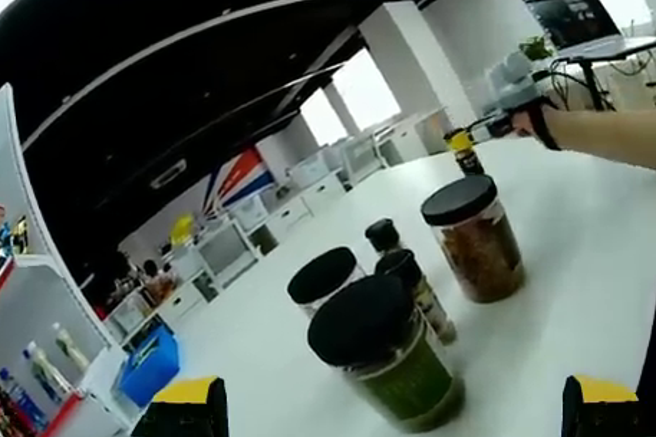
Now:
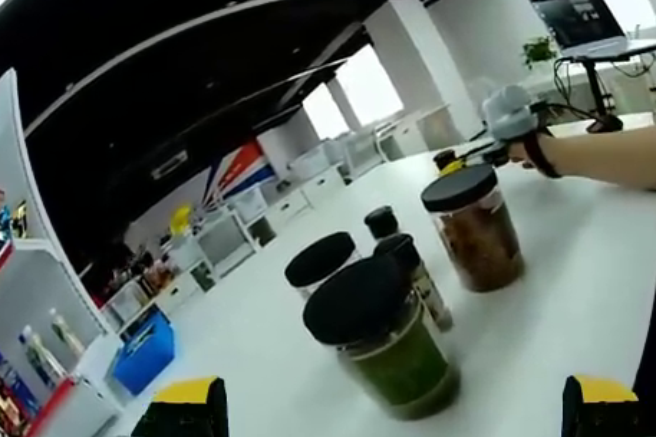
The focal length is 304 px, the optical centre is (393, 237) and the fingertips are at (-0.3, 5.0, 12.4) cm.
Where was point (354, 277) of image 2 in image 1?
[357, 296]
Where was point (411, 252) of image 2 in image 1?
[413, 267]
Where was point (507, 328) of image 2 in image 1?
[510, 338]
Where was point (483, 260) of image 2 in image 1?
[484, 273]
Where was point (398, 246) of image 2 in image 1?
[400, 263]
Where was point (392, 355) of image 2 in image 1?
[398, 373]
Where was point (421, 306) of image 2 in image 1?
[424, 324]
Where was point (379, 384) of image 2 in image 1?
[386, 400]
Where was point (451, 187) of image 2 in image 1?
[451, 200]
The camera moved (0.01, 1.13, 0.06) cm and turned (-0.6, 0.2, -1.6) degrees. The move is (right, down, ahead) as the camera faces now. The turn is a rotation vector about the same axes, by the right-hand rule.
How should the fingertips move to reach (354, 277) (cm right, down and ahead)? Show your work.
Match in image 1: (357, 296)
Lens distortion: small
Without the rotation = (357, 296) rotated by (0.6, -0.2, 1.6) degrees = (354, 292)
Disparity in y = 292 - 277 = 15 px
Pixels from centre = 292 - 237 = 55 px
Depth = (focal length * move down - pixels from centre * move ahead) / disparity = (304 * 1.13 - 55 * 0.06) / 15 = (343.52 - 3.3) / 15 = 340.22 / 15 = 22.7 cm
Right of the camera = (x - centre x) * depth / focal length = (354 - 393) * 22.7 / 304 = -2.9 cm
Down from the camera = (y - centre y) * depth / focal length = (277 - 237) * 22.7 / 304 = 3.0 cm
Offset = (right, down, depth) - fingertips = (-2.9, 3.0, 22.7) - (-0.3, 5.0, 12.4) = (-2.6, -2.0, 10.3) cm
Between the fingers? no
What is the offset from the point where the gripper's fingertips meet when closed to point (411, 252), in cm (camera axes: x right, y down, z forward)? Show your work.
Match in image 1: (413, 267)
Lens distortion: small
Without the rotation = (413, 267) rotated by (0.6, -0.2, 1.6) degrees = (411, 264)
Disparity in y = 264 - 252 = 12 px
Pixels from centre = 264 - 237 = 27 px
Depth = (focal length * move down - pixels from centre * move ahead) / disparity = (304 * 1.13 - 27 * 0.06) / 12 = (343.52 - 1.62) / 12 = 341.9 / 12 = 28.5 cm
Right of the camera = (x - centre x) * depth / focal length = (411 - 393) * 28.5 / 304 = 1.7 cm
Down from the camera = (y - centre y) * depth / focal length = (252 - 237) * 28.5 / 304 = 1.4 cm
Offset = (right, down, depth) - fingertips = (1.7, 1.4, 28.5) - (-0.3, 5.0, 12.4) = (2.0, -3.6, 16.1) cm
Between the fingers? no
